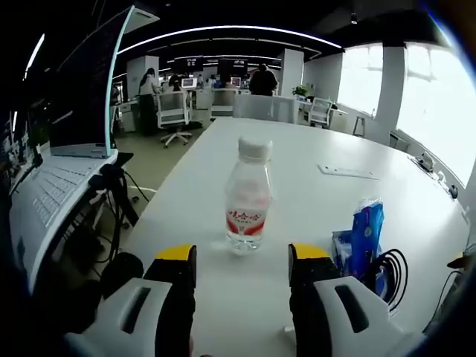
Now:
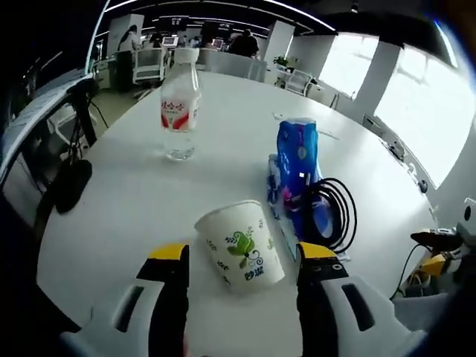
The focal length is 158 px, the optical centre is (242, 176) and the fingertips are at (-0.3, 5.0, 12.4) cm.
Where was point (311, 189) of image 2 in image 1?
[374, 265]
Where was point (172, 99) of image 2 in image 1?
[244, 209]
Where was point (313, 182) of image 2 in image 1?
[375, 258]
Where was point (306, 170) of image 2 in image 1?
[370, 248]
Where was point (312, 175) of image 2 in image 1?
[375, 251]
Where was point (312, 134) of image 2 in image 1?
[377, 214]
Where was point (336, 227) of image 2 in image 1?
[390, 285]
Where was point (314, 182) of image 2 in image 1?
[377, 257]
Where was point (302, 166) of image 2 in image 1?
[367, 245]
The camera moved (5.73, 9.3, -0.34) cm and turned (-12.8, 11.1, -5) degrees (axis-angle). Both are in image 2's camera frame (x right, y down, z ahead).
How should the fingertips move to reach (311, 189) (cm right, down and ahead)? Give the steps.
Same point in image 1: (374, 265)
Lens distortion: too large to triangulate
Depth by eye ~ 21.1 cm
Right of the camera ~ 9.8 cm
Down from the camera ~ 1.8 cm
From the fingertips = (right, down, depth) - fingertips = (9.8, 1.8, 21.1) - (-0.3, 5.0, 12.4) = (10.1, -3.2, 8.7) cm
Between the fingers? no
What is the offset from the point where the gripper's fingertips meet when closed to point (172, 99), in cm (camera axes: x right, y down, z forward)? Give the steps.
Same point in image 1: (244, 209)
Lens distortion: too large to triangulate
Depth by eye ~ 16.5 cm
Right of the camera ~ -8.8 cm
Down from the camera ~ -9.7 cm
From the fingertips = (right, down, depth) - fingertips = (-8.8, -9.7, 16.5) - (-0.3, 5.0, 12.4) = (-8.5, -14.7, 4.1) cm
Between the fingers? no
